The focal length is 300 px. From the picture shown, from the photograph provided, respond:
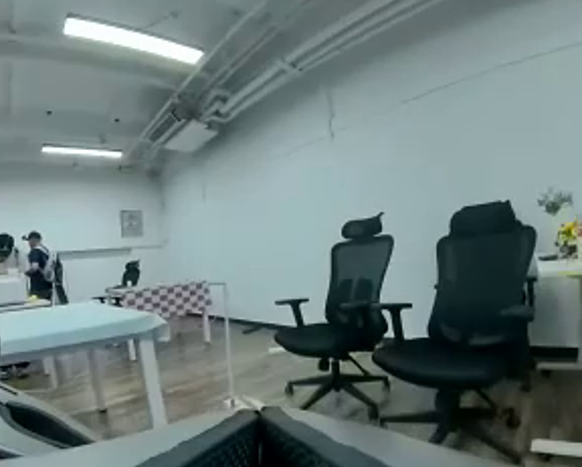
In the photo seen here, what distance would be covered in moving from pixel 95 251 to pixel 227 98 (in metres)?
3.591

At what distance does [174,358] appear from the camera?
2739mm

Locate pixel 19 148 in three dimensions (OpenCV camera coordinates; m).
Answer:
(-4.407, -1.498, 3.870)

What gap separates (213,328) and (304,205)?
2.085 metres

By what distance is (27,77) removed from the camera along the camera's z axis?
9.178 ft

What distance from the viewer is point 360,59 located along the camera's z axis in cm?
281.8

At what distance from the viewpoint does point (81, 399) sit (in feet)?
5.937

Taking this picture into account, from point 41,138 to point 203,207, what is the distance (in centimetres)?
276.2

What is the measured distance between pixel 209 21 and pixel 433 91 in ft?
7.900

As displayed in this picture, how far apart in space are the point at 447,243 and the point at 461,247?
0.295 feet

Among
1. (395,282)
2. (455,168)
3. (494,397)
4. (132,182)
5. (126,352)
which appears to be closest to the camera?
(494,397)

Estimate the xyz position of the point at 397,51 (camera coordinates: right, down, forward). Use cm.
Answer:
(98.3, -166.1, 255.8)

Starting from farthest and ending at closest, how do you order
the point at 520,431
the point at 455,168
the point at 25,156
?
the point at 25,156, the point at 455,168, the point at 520,431

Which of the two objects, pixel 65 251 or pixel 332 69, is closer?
pixel 332 69

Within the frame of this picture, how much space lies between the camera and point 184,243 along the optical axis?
5.263m

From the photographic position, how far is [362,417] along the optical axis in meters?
1.465

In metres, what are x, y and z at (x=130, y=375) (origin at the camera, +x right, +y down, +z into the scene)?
(-1.435, 1.268, 2.352)

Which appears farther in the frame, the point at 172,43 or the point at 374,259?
the point at 172,43

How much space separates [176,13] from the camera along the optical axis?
104.18 inches

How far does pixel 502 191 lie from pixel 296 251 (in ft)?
6.925

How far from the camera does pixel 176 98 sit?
136.38 inches

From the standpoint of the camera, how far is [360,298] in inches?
72.14
